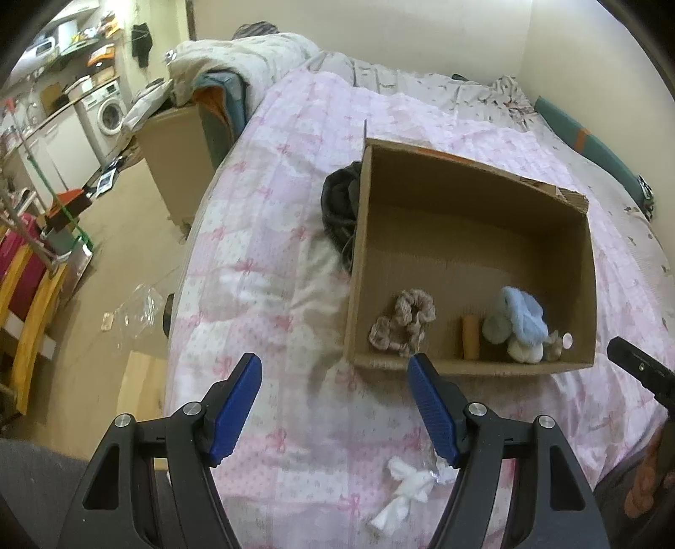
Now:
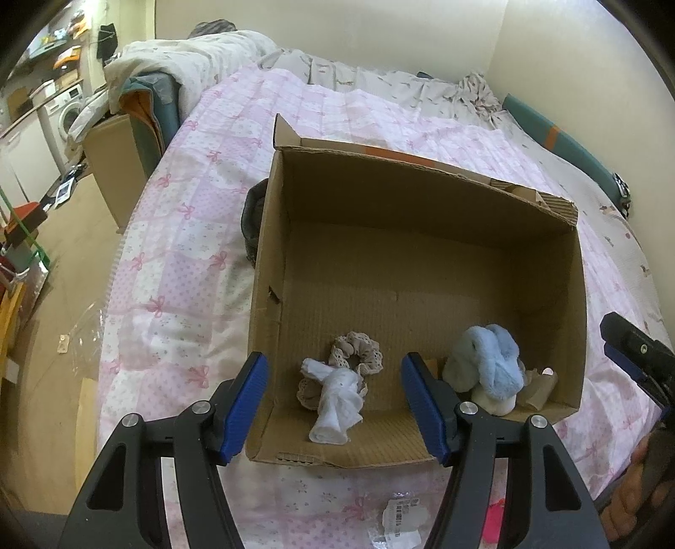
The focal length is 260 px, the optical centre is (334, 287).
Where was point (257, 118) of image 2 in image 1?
[316, 117]
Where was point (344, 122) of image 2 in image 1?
[391, 123]
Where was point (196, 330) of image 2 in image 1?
[281, 287]
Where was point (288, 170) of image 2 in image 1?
[374, 163]
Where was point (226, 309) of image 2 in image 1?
[307, 271]
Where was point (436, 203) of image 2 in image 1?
[477, 192]
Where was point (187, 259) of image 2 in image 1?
[271, 231]
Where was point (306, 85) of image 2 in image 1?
[353, 88]
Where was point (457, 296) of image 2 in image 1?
[493, 268]
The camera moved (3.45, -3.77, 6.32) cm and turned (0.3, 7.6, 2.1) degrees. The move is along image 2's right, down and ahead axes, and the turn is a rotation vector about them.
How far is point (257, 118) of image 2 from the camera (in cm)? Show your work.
In image 1: (316, 117)
Lens distortion: too large to triangulate
Depth by eye ≈ 42.2 cm
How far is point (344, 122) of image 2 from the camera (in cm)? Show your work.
In image 1: (391, 123)
Lens distortion: too large to triangulate
Depth by eye ≈ 54.0 cm
